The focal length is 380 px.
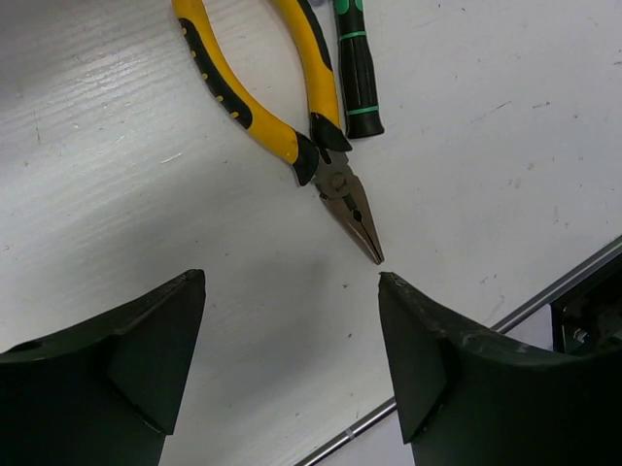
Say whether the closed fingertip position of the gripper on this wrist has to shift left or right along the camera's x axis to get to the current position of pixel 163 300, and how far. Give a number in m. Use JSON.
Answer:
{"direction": "left", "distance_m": 0.035}

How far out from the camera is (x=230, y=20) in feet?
0.552

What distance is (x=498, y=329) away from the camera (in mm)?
296

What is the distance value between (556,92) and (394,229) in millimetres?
150

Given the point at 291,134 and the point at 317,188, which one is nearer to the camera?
the point at 291,134

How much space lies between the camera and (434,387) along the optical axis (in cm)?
8.5

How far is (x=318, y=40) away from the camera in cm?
17.2

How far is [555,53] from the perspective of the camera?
245 millimetres

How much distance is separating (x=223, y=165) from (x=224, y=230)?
0.106 feet

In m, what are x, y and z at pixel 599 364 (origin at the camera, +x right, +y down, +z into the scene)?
(0.032, 0.014, 0.040)

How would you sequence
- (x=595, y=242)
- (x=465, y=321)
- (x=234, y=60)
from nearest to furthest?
(x=465, y=321) < (x=234, y=60) < (x=595, y=242)

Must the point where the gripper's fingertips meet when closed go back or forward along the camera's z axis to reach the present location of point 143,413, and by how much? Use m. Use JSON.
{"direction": "back", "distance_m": 0.054}

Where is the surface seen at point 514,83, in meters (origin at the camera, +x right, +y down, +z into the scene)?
(0.133, -0.097, 0.238)

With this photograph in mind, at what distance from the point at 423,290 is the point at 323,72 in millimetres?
154

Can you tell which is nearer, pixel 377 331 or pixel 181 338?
pixel 181 338

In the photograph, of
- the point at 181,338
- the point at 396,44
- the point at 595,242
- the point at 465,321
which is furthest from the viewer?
the point at 595,242

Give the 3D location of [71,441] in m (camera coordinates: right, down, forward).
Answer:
(-0.043, 0.038, 0.070)

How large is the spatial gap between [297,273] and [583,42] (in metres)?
0.245

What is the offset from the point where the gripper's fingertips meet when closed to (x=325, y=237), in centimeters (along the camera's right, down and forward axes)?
(1.7, -1.6, 6.5)

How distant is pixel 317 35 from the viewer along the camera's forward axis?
17.1 centimetres

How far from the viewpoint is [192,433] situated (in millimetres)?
215

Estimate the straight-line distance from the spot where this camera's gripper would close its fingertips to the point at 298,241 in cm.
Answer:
6.1

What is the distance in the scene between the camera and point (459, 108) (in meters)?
0.227

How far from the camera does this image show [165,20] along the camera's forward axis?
15.9cm

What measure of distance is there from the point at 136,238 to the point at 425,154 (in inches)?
6.52

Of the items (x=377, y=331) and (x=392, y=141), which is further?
(x=377, y=331)

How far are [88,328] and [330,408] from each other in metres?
0.197
